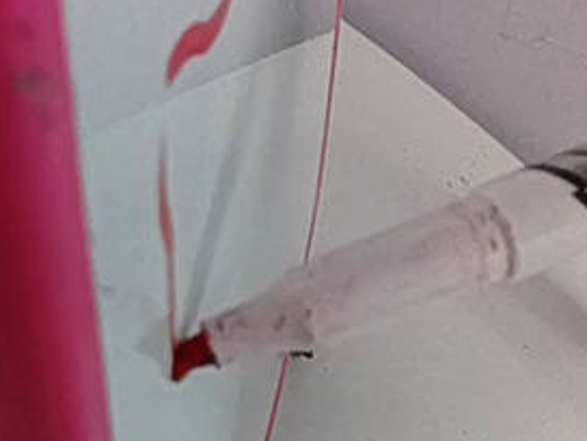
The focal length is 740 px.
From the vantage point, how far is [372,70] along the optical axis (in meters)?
0.707

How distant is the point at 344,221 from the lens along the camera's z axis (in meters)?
0.498

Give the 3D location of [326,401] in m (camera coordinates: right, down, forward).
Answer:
(0.019, 0.093, 0.378)

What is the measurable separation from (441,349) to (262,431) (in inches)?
6.34

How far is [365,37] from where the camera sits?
0.789 metres

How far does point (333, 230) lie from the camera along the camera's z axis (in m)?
0.485

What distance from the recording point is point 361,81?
67.3cm

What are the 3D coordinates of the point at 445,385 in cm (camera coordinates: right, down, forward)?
(9.5, 9.8, 43.7)

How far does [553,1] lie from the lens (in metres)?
0.692

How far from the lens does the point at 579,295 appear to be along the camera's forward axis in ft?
2.022

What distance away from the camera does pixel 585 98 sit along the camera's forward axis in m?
0.719

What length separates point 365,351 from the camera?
0.420 metres

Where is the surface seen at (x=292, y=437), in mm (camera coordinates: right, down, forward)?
(1, 105, 349)
